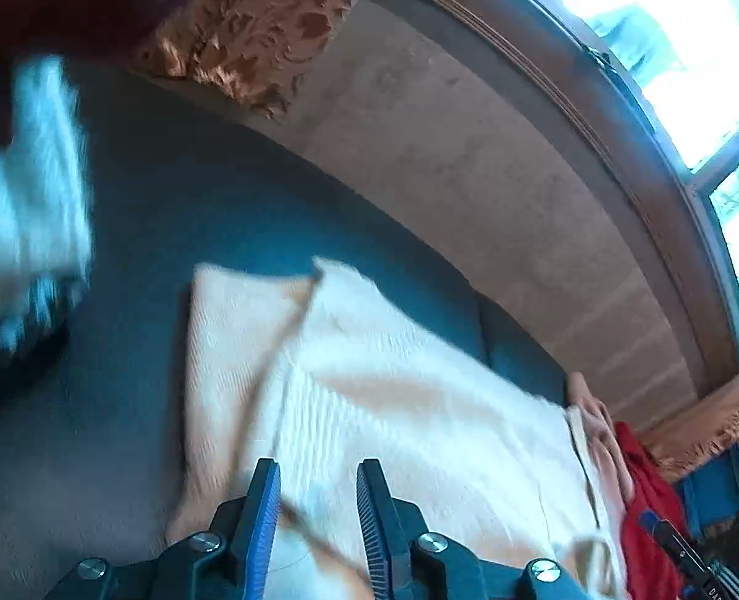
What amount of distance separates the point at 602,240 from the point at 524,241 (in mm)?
181

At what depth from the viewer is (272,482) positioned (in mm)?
90

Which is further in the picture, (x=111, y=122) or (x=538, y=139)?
(x=538, y=139)

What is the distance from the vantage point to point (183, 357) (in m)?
0.173

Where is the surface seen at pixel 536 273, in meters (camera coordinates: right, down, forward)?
(0.359, -0.067, 0.762)

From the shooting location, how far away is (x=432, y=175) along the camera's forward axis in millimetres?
668

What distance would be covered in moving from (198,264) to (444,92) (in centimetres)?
53.2

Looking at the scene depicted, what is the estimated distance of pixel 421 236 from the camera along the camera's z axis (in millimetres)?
751

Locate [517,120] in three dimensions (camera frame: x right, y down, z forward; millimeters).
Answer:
(266, -323, 585)

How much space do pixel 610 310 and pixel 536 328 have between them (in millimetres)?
200

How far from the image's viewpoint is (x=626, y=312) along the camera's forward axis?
30.68 inches

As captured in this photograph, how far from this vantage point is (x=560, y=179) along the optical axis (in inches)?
25.16

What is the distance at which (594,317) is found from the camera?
0.801 metres

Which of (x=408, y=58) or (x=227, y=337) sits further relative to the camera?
(x=408, y=58)

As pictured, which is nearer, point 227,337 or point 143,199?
point 227,337

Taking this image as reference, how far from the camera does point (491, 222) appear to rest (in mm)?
716

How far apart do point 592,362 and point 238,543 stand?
1.038 metres

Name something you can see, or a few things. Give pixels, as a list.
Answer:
- window (697,49)
- patterned curtain (264,18)
- cream knitted sweater (388,407)
